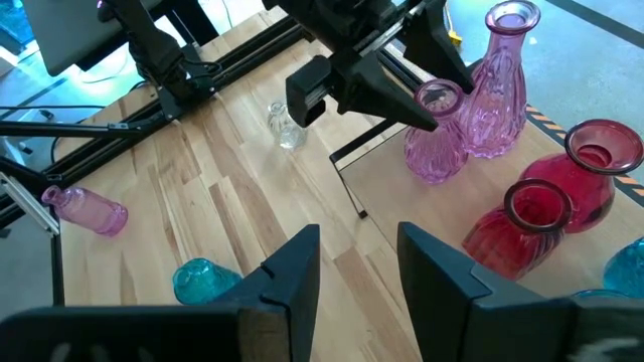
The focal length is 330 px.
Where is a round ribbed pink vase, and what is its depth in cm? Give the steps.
Location: (435, 150)
Endpoints: (406, 133), (460, 130)
Apparent span = √((460 − 406)² + (133 − 130)²) = 54 px
True span ≈ 4.9 cm
Distance from the camera = focal length × true span ÷ apparent span = 330 × 4.9 ÷ 54 = 29.9 cm
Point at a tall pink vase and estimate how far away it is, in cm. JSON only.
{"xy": [493, 116], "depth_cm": 29.5}
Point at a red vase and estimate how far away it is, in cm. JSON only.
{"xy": [605, 147], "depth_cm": 21.8}
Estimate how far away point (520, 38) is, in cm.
22.7
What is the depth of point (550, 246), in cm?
22.6
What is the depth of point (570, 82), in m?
1.447
